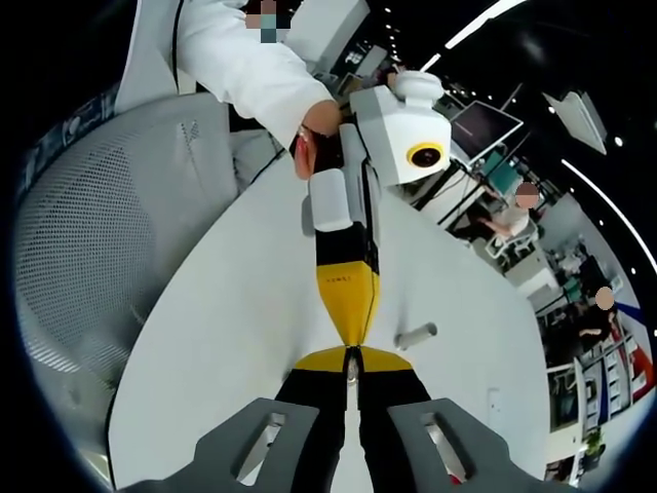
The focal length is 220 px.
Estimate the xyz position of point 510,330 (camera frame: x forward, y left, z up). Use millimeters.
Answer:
(479, -511, -237)

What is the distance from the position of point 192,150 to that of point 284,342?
10.04 inches

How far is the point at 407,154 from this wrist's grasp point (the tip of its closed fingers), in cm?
13.7

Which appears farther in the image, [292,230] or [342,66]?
[342,66]

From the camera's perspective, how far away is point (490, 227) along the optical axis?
5.770 ft

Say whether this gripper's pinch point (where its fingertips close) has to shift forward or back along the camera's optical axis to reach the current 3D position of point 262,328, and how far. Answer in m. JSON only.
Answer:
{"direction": "forward", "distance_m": 0.091}

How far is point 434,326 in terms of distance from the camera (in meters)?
0.246

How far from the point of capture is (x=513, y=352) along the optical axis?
42.6 centimetres

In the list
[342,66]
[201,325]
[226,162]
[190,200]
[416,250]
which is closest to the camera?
[201,325]

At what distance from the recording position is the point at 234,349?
0.616 feet

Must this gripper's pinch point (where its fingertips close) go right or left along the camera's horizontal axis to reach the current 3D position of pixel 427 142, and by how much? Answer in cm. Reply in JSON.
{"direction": "right", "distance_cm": 5.5}

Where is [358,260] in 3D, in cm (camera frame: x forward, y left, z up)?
(10.5, -0.9, -0.4)

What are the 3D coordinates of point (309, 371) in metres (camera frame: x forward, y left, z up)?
(0.082, 0.013, -0.051)

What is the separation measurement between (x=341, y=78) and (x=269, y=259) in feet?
16.150

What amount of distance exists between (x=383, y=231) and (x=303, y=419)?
1.309 ft

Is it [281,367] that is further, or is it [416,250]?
[416,250]

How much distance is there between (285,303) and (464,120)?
85.4 centimetres

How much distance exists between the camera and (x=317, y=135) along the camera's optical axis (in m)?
0.146

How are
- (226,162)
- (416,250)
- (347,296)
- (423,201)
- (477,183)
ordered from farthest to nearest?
(477,183) > (423,201) > (416,250) > (226,162) > (347,296)

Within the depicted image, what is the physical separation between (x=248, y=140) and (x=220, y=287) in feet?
2.429

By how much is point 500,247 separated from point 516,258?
1244 mm

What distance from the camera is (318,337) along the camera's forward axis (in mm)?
241

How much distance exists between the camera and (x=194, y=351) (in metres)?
0.164

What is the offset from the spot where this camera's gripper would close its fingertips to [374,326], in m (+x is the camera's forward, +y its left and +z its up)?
(0.160, -0.041, -0.040)

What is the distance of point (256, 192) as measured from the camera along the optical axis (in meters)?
0.329

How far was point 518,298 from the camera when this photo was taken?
65.6cm

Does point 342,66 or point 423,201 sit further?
point 342,66
